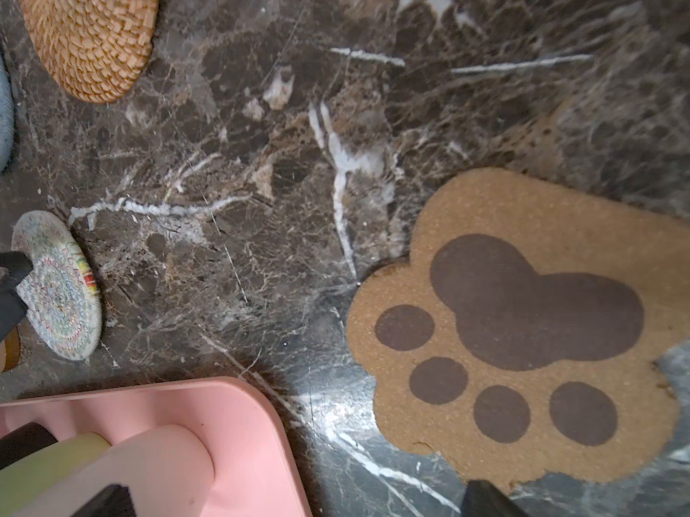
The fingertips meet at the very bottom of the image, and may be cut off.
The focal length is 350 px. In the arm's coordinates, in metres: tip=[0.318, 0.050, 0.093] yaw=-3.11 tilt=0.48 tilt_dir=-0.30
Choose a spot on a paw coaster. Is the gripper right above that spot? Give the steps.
Paw coaster: pixel (509, 338)
Spot straight below the gripper: (373, 373)
Error right in the picture ~ 0.051 m
Error up in the picture ~ 0.026 m
Picture right, in the arm's axes = (cos(yaw), sin(yaw)) = (cos(-3.11), sin(-3.11)) = (-1.000, -0.032)
Picture up, in the arm's axes = (-sin(yaw), cos(yaw)) = (0.032, -1.000)
Move = error right * picture right + error up * picture up = 0.051 * (-1.000, -0.032) + 0.026 * (0.032, -1.000) = (-0.050, -0.028) m
Target = tip + move = (0.318, 0.050) + (-0.050, -0.028) = (0.268, 0.022) m
Distance to move = sqrt((-0.050)**2 + (-0.028)**2) = 0.057 m
Lined up (within 0.02 m)? 0.057 >= 0.02, so no
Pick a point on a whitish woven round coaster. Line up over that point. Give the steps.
Whitish woven round coaster: pixel (57, 291)
Spot straight below the gripper: (373, 373)
Error right in the picture ~ -0.241 m
Error up in the picture ~ 0.007 m
Picture right, in the arm's axes = (cos(yaw), sin(yaw)) = (cos(-3.11), sin(-3.11)) = (-1.000, -0.032)
Picture up, in the arm's axes = (-sin(yaw), cos(yaw)) = (0.032, -1.000)
Move = error right * picture right + error up * picture up = -0.241 * (-1.000, -0.032) + 0.007 * (0.032, -1.000) = (0.241, 0.001) m
Target = tip + move = (0.318, 0.050) + (0.241, 0.001) = (0.559, 0.051) m
Distance to move = sqrt(0.241**2 + 0.001**2) = 0.241 m
Lined up before the move (within 0.02 m)? 0.241 >= 0.02, so no
